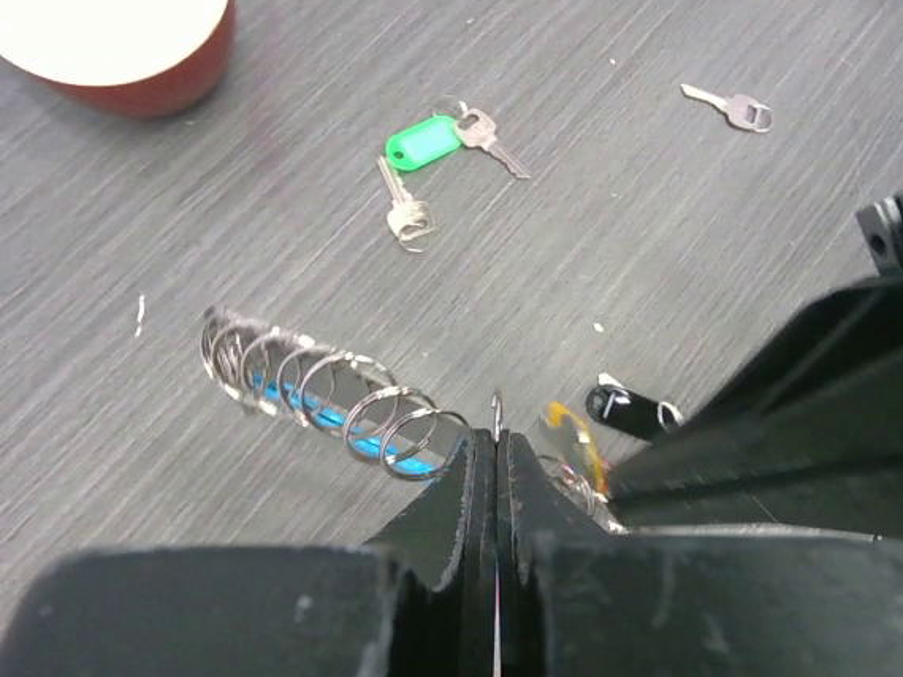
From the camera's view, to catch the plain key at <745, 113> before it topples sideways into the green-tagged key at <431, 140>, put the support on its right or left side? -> left
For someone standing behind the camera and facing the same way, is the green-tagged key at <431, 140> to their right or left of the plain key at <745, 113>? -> left
